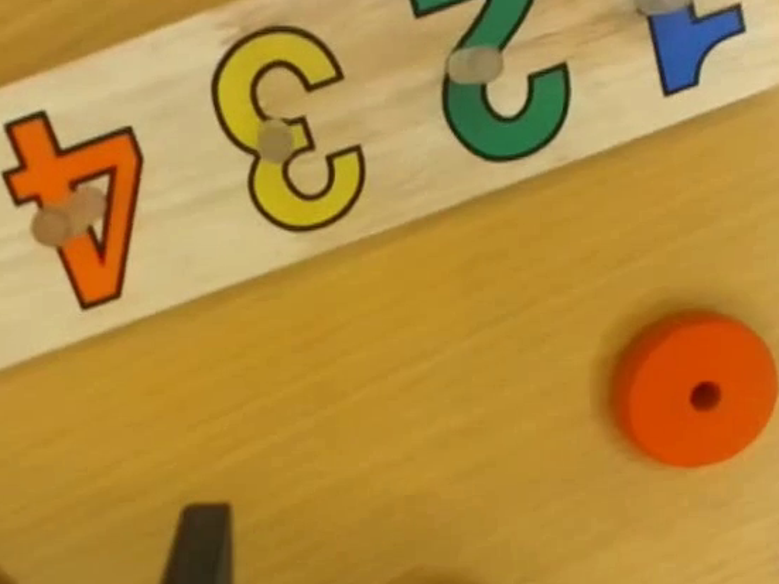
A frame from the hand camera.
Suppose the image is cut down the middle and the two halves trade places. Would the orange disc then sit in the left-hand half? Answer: Yes.
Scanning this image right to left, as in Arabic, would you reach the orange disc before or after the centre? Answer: Before.
